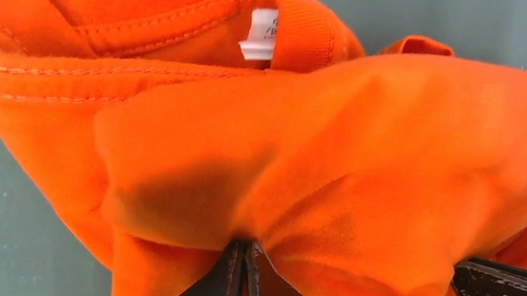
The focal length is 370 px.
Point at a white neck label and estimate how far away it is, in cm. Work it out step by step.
Pixel: (260, 32)
Opposite edges: (254, 61), (262, 8)
Apparent size = sqrt((262 - 254)^2 + (61 - 8)^2) = 54 px
Actual size: about 1.7 cm
Depth = focal length * actual size / apparent size = 370 * 1.7 / 54 = 11.6 cm
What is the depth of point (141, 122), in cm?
11.0
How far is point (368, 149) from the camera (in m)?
0.13
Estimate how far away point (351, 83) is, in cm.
12.0
